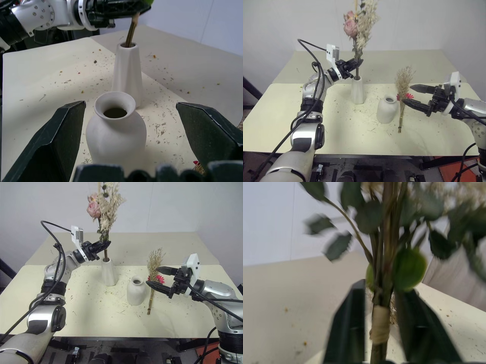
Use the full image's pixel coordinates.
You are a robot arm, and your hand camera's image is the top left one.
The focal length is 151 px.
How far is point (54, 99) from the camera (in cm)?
38.6
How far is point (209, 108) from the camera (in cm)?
7.5
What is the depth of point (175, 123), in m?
0.32
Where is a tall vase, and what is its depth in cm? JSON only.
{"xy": [128, 72], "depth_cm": 29.8}
